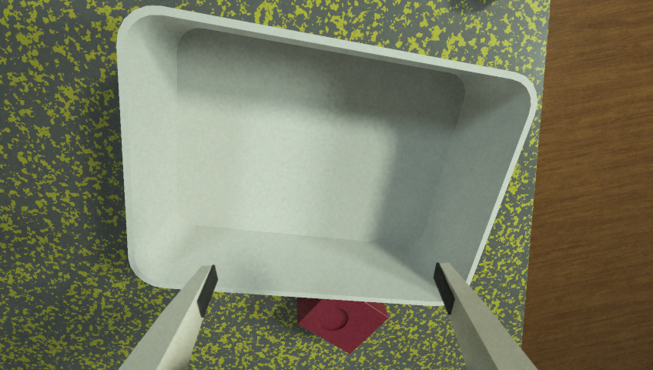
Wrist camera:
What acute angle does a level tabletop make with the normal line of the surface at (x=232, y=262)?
around 0°
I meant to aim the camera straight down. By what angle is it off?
around 22°
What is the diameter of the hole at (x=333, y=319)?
around 3 cm
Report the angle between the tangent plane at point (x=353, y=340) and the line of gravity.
around 90°
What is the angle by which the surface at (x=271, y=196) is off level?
around 0°
